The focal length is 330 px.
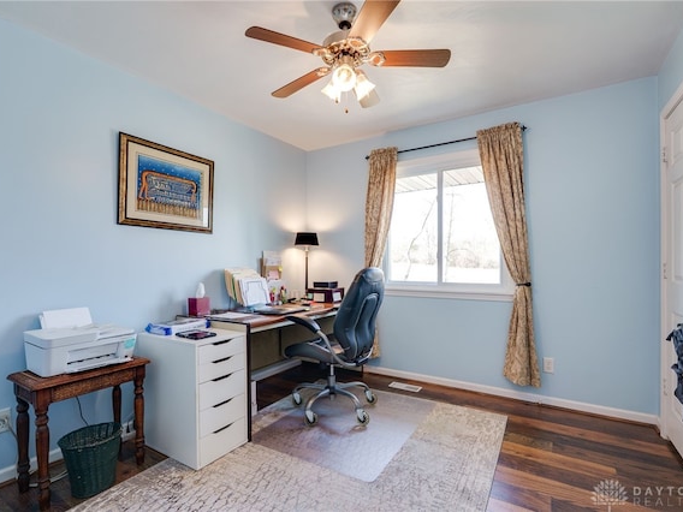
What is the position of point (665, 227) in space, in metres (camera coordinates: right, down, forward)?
(2.09, -0.18, 2.17)

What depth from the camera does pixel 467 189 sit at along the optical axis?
10.1 feet

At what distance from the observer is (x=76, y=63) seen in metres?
2.01

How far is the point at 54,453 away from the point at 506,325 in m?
3.19

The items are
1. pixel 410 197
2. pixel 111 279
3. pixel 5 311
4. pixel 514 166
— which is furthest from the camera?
pixel 410 197

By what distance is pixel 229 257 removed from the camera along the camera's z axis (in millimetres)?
3002

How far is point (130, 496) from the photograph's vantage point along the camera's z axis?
1613mm

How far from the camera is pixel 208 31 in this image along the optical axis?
1879mm

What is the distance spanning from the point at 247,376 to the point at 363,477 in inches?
35.5

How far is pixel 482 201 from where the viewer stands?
299 cm

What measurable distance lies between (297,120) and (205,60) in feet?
3.43

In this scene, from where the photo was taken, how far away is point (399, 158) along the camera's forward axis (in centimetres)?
333

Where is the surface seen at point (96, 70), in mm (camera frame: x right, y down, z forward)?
(-1540, -1169, 2100)

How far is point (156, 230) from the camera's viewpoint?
7.97ft

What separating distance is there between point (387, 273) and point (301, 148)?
1763mm

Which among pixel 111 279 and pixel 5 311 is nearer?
pixel 5 311

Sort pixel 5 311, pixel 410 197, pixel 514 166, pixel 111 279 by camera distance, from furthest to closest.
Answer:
pixel 410 197 > pixel 514 166 > pixel 111 279 > pixel 5 311

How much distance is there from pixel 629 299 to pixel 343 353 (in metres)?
2.08

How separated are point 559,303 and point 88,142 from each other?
138 inches

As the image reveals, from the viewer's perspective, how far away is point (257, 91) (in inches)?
100

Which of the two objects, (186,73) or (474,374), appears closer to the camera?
(186,73)

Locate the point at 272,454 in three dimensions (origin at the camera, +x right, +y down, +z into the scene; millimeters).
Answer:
(-407, 1171, 1967)

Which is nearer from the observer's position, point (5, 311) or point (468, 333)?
point (5, 311)
